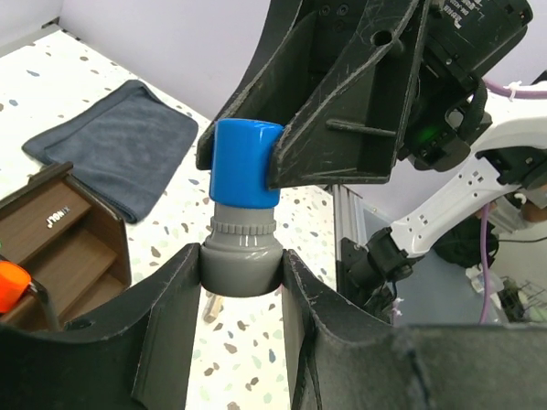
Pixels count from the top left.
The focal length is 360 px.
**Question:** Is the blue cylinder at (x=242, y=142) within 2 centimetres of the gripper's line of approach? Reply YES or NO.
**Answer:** NO

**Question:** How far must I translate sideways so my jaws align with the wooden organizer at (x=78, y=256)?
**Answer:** left 17.5 centimetres

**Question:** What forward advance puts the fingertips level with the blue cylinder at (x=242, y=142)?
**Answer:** about 1.5 centimetres

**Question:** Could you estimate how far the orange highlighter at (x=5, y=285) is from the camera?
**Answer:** about 25.7 centimetres

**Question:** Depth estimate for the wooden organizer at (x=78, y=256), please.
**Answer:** about 35.8 centimetres

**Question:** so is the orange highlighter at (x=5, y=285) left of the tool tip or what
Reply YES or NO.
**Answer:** YES

